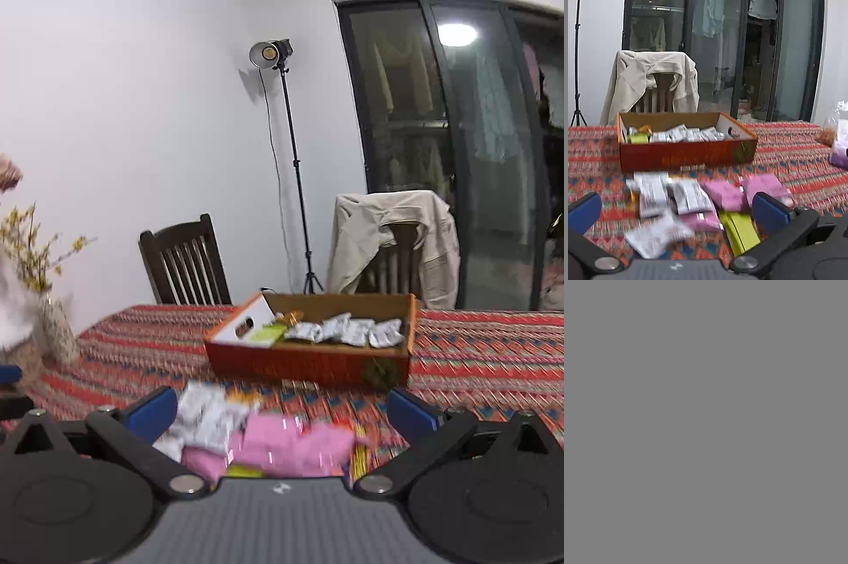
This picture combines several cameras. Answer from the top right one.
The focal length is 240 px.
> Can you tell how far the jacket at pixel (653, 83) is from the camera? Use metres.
~1.340 metres.
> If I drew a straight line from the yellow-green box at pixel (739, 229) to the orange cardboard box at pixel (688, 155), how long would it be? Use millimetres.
~225 millimetres.
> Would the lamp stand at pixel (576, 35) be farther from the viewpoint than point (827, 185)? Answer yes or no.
Yes.
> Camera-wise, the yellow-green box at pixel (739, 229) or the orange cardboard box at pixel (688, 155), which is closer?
The yellow-green box.
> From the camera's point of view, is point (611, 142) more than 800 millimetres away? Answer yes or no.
No.
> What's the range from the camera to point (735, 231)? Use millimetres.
~330 millimetres.
